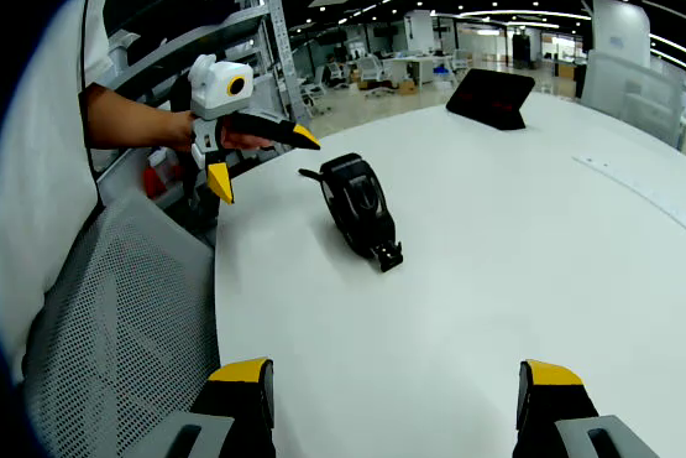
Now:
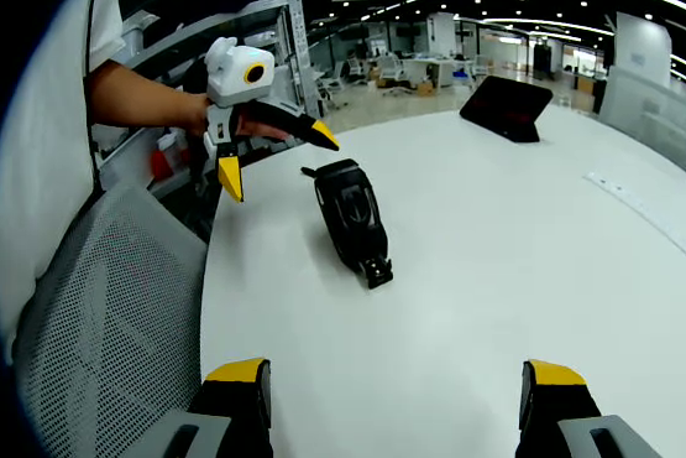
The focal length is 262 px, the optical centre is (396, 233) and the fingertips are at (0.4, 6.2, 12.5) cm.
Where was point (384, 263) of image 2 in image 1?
[393, 247]
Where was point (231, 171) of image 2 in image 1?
[221, 175]
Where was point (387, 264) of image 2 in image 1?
[397, 247]
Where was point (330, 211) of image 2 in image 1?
[339, 202]
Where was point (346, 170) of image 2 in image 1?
[351, 162]
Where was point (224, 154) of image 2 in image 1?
[213, 160]
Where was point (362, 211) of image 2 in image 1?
[370, 198]
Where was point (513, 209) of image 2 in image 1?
[507, 191]
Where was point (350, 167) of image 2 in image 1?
[355, 160]
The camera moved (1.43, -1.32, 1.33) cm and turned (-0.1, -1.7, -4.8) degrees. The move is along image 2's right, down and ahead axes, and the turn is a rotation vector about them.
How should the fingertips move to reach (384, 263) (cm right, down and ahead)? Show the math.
Same point in image 1: (393, 247)
Lens distortion: small
With the camera's turn undone = (393, 247) rotated by (0.1, 1.7, 4.8) degrees = (400, 247)
Shift in x = 400 - 384 = 16 px
Pixels from centre = 400 - 396 = 4 px
Depth = (focal length · move right - pixels from centre · move ahead) / shift = (262 · 1.43 - 4 · 1.33) / 16 = (374.66 - 5.32) / 16 = 369.34 / 16 = 23.1 cm
Right of the camera = (x - centre x) · depth / focal length = (384 - 396) · 23.1 / 262 = -1.1 cm
Down from the camera = (y - centre y) · depth / focal length = (263 - 233) · 23.1 / 262 = 2.6 cm
Offset = (right, down, depth) - fingertips = (-1.1, 2.6, 23.1) - (0.4, 6.2, 12.5) = (-1.5, -3.6, 10.6) cm
Between the fingers? no
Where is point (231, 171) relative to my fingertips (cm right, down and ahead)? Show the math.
Same point in image 1: (221, 175)
Lens distortion: too large to triangulate
Estimated depth ≈ 21.3 cm
Right of the camera ≈ -16.0 cm
Down from the camera ≈ -6.0 cm
Offset = (right, down, depth) - fingertips = (-16.0, -6.0, 21.3) - (0.4, 6.2, 12.5) = (-16.4, -12.2, 8.8) cm
Between the fingers? no
